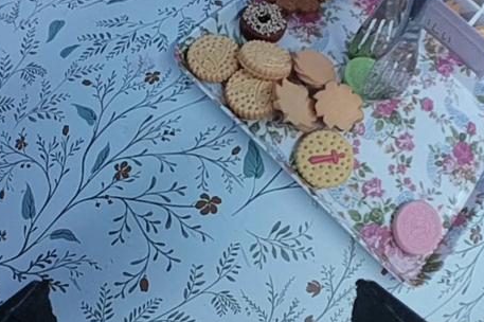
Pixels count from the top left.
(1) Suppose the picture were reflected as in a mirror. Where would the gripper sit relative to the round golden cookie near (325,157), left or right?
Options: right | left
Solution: right
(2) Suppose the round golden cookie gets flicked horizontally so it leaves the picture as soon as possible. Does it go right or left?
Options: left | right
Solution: right
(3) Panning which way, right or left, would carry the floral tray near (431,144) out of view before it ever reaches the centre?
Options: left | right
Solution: left
